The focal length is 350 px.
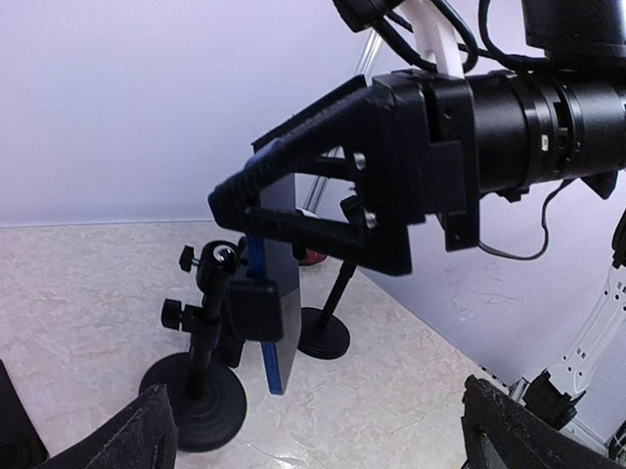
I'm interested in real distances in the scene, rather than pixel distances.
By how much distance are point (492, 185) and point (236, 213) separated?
10.6 cm

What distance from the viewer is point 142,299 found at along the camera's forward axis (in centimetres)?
47.5

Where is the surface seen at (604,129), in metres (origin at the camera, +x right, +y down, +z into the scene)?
(0.131, -0.048, 0.111)

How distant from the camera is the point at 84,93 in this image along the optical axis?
0.481 metres

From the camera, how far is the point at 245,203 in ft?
0.431

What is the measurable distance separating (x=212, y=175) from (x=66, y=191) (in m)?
0.332

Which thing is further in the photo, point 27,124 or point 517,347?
point 517,347

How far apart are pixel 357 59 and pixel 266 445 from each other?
0.899m

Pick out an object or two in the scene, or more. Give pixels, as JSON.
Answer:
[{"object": "phone", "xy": [284, 362]}]

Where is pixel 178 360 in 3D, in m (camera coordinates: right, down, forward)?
(-0.151, 0.139, 0.348)

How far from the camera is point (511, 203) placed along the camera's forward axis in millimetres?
642

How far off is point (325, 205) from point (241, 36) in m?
0.537

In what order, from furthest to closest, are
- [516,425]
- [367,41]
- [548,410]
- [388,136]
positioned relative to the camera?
[367,41], [548,410], [388,136], [516,425]

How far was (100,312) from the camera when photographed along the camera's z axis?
0.414 metres

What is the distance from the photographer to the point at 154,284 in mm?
516

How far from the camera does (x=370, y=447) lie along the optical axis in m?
0.378

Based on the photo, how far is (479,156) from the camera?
12.1cm

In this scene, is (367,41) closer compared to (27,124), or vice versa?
(27,124)
